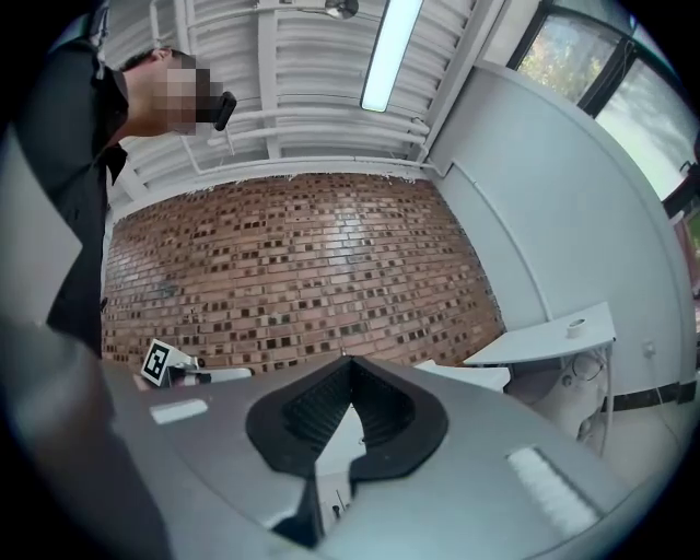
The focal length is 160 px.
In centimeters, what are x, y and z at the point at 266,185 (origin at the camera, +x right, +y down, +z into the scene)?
(-73.1, -76.0, 119.3)

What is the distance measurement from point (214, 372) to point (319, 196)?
131.3 centimetres

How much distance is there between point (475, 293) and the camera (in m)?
1.134

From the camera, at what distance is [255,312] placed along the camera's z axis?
819mm

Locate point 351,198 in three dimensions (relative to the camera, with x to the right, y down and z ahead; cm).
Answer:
(-1.7, -63.4, 127.8)

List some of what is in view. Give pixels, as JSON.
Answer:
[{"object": "tape", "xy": [574, 325]}]

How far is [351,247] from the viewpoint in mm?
1087

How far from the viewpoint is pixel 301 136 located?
1336 mm

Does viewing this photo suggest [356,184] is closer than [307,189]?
No

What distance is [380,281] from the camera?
1026mm

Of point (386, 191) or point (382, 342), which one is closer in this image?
point (382, 342)

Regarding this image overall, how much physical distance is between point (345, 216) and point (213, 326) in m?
1.113

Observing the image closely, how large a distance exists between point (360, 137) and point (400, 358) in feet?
6.766

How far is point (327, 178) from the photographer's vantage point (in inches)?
52.63

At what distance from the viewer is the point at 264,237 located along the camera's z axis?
1003mm

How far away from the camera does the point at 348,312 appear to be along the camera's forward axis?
3.003ft

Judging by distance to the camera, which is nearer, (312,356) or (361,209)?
(312,356)

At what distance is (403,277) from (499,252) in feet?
2.877
